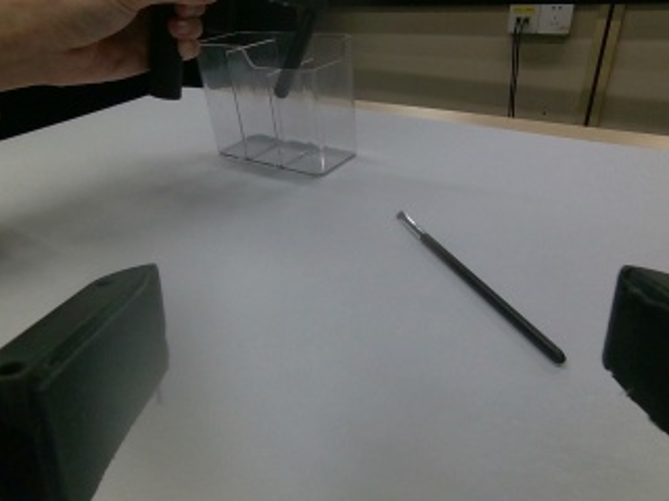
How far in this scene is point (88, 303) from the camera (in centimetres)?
7.3

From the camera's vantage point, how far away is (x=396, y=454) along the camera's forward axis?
166mm

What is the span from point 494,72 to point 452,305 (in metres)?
1.40

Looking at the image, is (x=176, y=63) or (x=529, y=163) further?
(x=529, y=163)

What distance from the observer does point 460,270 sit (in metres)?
0.25

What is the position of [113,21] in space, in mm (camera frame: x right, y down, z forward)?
(-141, -146, 291)

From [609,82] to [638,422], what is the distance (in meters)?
1.43

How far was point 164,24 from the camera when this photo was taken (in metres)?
0.32

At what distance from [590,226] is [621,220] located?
0.02 meters

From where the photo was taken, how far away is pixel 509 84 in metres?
1.42

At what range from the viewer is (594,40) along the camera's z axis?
1.26 meters

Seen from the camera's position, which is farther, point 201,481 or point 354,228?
point 354,228

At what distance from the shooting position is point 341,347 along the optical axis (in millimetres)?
213

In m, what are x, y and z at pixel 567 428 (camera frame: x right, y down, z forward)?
(0.087, 0.067, 0.167)

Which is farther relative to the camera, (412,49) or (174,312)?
(412,49)

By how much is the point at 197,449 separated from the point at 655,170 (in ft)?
1.19

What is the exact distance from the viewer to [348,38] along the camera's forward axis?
35.3cm

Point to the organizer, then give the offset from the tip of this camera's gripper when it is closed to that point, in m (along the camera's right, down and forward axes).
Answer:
(281, 103), offset (-0.052, -0.121, 0.242)
